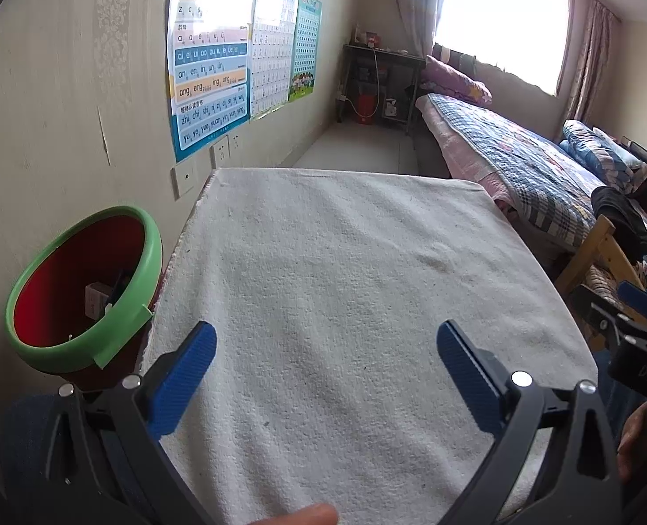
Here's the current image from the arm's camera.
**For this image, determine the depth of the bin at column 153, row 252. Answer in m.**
0.24

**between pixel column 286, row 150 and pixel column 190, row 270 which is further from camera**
pixel column 286, row 150

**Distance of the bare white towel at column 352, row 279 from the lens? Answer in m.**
0.29

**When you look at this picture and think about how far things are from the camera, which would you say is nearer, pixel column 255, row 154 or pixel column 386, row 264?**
pixel column 386, row 264

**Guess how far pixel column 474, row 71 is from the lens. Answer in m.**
1.76

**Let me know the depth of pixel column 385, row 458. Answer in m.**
0.16

